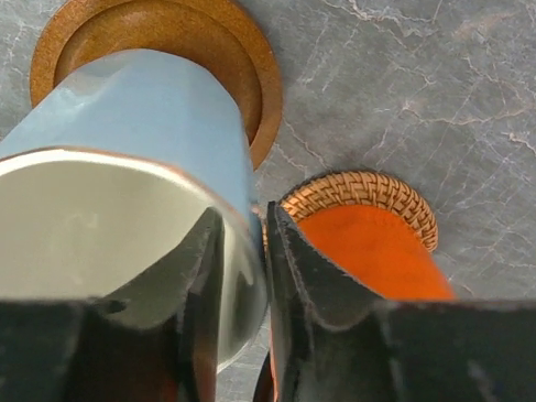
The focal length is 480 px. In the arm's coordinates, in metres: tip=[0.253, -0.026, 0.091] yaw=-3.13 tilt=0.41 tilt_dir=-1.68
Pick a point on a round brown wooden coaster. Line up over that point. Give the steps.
Round brown wooden coaster: at (151, 9)
Spot straight below the gripper: (245, 215)
Error right in the image ≈ -0.034 m
Error up in the image ≈ 0.050 m
Image right, in the arm's axes = (cos(yaw), sin(yaw)) = (cos(-3.13), sin(-3.13)) = (-1.000, -0.012)
Image up, in the arm's axes = (-sin(yaw), cos(yaw)) = (0.012, -1.000)
Move = error right * image right + error up * image up = -0.034 * (-1.000, -0.012) + 0.050 * (0.012, -1.000) = (0.035, -0.050) m
Target = tip + move = (0.253, -0.026) + (0.035, -0.050) = (0.288, -0.076) m
Distance to move = sqrt(0.035^2 + (-0.050)^2) = 0.061 m
Lined up before the move (within 0.02 m)? 0.061 >= 0.02, so no
